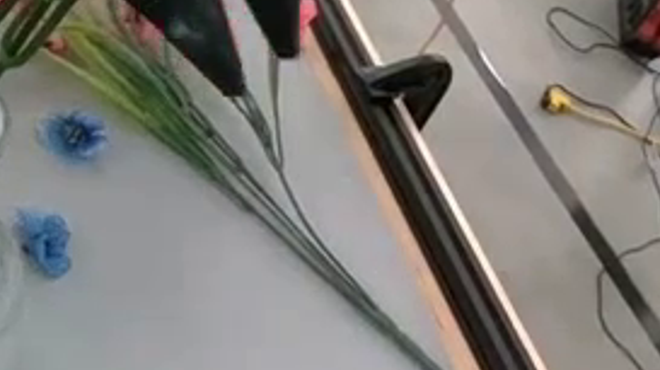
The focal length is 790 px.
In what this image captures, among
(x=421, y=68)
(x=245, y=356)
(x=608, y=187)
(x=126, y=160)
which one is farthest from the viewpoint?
(x=608, y=187)

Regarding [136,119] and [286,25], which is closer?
[286,25]

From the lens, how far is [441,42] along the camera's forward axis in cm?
243.8

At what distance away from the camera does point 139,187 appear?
16.26 inches

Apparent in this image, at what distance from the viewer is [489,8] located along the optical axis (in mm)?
2722

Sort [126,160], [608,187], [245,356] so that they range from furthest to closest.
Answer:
[608,187], [126,160], [245,356]

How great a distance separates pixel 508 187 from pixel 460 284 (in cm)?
168.9

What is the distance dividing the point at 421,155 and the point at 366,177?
0.132ft

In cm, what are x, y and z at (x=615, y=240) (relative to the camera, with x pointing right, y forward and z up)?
(80.0, 211.5, -15.3)

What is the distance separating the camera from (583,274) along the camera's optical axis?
1955 mm

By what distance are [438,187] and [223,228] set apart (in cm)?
14.1

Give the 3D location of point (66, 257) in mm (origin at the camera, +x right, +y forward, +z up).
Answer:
(-116, 364, -34)

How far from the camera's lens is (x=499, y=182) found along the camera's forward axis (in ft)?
6.832

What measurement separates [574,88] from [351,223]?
2319 millimetres

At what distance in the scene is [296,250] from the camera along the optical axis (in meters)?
0.425

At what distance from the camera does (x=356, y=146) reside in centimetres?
50.3

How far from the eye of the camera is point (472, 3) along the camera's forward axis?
105.77 inches

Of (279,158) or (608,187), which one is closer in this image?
(279,158)

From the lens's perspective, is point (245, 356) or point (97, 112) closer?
point (245, 356)

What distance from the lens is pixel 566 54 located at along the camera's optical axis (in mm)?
2732

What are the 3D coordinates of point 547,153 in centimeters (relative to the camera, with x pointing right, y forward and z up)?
(64.0, 226.4, 9.2)

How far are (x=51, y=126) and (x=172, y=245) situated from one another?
87 mm

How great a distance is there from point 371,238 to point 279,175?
0.208 ft
